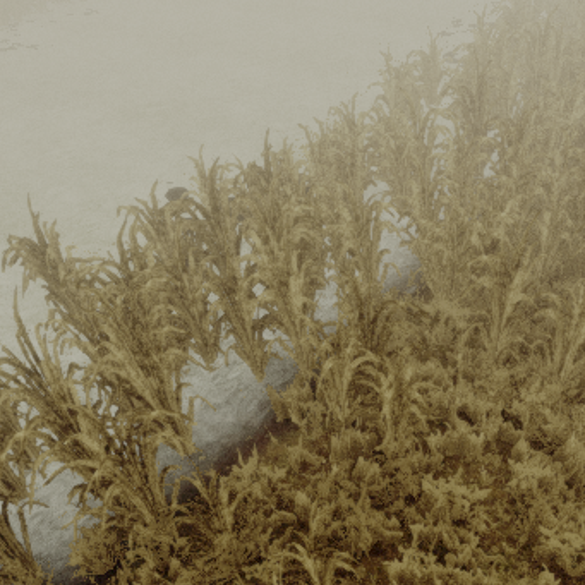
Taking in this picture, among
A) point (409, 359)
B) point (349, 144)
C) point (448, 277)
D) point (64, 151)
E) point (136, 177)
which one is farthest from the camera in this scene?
point (64, 151)

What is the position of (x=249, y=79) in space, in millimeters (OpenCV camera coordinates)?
(-1142, -6150, 17070)

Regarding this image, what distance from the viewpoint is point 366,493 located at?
16.0ft

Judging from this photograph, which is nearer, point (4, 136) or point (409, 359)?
point (409, 359)

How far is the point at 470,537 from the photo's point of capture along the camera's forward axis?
4.34m

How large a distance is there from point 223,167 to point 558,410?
5838 millimetres

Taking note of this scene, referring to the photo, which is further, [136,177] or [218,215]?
[136,177]

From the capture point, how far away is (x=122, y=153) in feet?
44.9

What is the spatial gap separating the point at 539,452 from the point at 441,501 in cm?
115

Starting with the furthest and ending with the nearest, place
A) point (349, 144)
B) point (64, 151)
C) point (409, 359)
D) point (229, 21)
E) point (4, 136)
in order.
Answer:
point (229, 21) → point (4, 136) → point (64, 151) → point (349, 144) → point (409, 359)

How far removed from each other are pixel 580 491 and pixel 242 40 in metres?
19.4

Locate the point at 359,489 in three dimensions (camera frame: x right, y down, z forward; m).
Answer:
(0.62, 1.81, 4.81)

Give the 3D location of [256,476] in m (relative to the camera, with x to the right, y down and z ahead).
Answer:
(-0.34, 1.84, 5.35)

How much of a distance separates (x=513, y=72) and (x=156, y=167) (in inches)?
301

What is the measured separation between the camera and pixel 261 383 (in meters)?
6.43

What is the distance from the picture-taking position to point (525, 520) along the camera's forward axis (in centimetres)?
426

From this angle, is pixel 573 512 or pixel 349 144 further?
pixel 349 144

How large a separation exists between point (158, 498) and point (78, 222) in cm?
779

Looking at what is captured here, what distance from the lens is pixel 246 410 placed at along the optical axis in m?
6.15

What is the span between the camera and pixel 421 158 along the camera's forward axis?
8.74m

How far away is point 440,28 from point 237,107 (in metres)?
8.54

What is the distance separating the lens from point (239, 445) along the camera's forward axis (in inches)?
225

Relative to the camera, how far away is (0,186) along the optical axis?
12.8 meters
